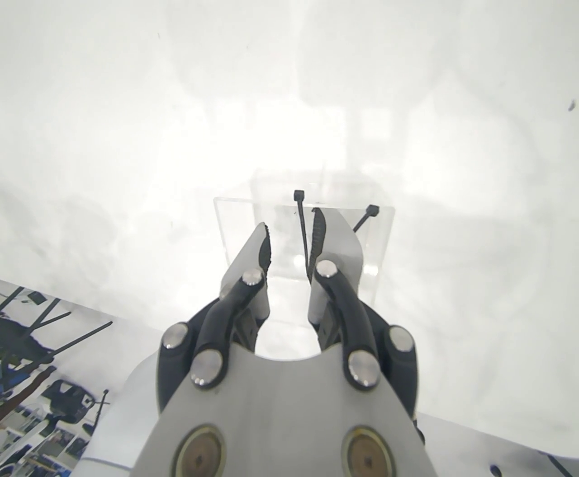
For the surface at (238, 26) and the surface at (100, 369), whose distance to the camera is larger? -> Farther: the surface at (100, 369)
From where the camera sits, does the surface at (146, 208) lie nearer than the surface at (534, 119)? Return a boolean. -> false
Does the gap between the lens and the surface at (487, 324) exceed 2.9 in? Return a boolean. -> true
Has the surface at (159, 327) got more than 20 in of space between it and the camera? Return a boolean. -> false
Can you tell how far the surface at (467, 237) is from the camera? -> About 5.2 in.
